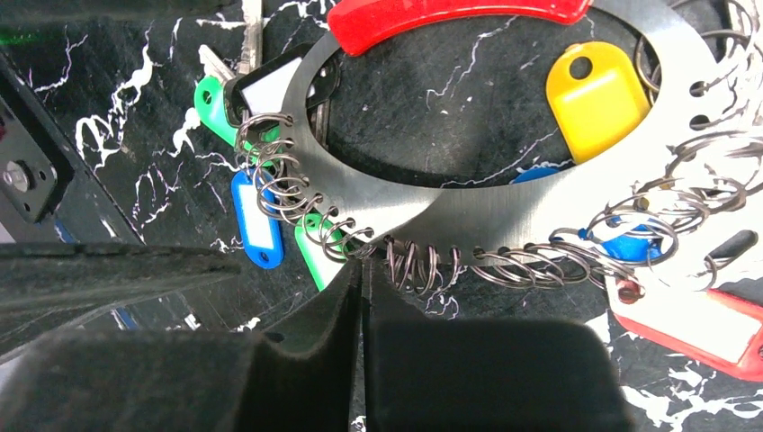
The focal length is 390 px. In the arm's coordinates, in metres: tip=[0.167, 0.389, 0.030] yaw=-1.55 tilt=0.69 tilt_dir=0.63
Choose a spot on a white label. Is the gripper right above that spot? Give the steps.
White label: pixel (255, 231)
Going straight down, the gripper lands at: (376, 253)
Offset right in the image ≈ -0.059 m
Offset up in the image ≈ 0.002 m
Image right, in the arm's axes = (cos(yaw), sin(yaw)) = (cos(-1.55), sin(-1.55)) = (0.021, -1.000)
Image up, in the arm's axes = (-sin(yaw), cos(yaw)) = (1.000, 0.021)
Move = offset right · image right + offset up · image up = -0.059 · (0.021, -1.000) + 0.002 · (1.000, 0.021) = (0.001, 0.059) m
Target = tip + move = (0.167, 0.389) + (0.001, 0.059) = (0.168, 0.448) m
Distance to move = √(0.001² + 0.059²) = 0.059 m
Lined up (within 0.02 m)? 0.059 ≥ 0.02, so no
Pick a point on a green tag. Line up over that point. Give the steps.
Green tag: pixel (316, 258)
Going straight down, the gripper lands at: (376, 253)
Offset right in the image ≈ -0.025 m
Offset up in the image ≈ -0.004 m
Image right, in the arm's axes = (cos(yaw), sin(yaw)) = (cos(-1.55), sin(-1.55)) = (0.021, -1.000)
Image up, in the arm's axes = (-sin(yaw), cos(yaw)) = (1.000, 0.021)
Move = offset right · image right + offset up · image up = -0.025 · (0.021, -1.000) + (-0.004) · (1.000, 0.021) = (-0.005, 0.025) m
Target = tip + move = (0.167, 0.389) + (-0.005, 0.025) = (0.162, 0.414) m
Distance to move = √((-0.005)² + 0.025²) = 0.025 m
Lined up to begin with (within 0.02 m)? 0.025 ≥ 0.02, so no
